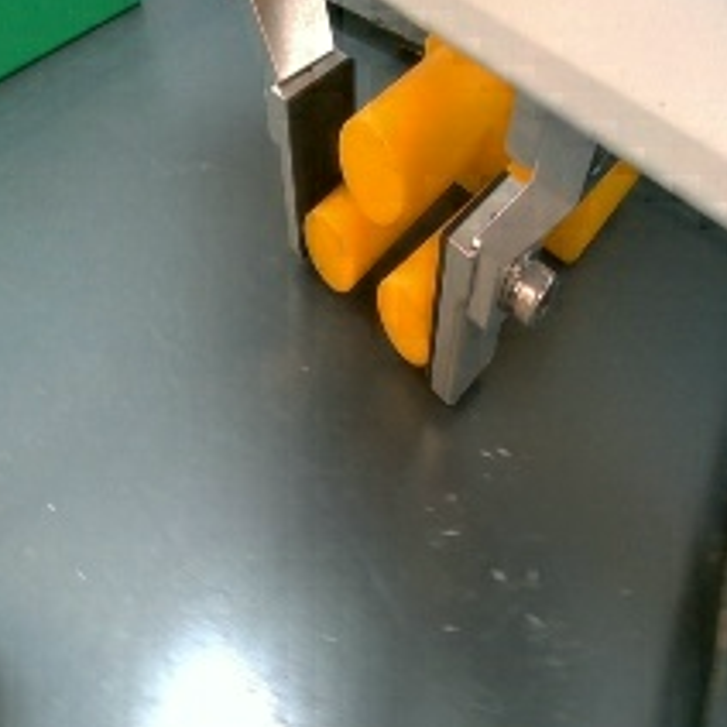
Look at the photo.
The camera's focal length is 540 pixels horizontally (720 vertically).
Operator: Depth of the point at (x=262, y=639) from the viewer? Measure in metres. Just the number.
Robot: 0.109
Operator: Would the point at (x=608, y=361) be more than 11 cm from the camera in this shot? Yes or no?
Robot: Yes
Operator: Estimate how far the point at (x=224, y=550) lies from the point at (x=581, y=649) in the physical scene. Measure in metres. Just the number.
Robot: 0.079
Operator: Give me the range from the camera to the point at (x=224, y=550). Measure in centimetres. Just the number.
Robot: 11.8
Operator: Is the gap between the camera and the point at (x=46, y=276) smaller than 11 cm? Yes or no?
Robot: No
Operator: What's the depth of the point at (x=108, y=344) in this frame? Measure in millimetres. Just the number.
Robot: 146
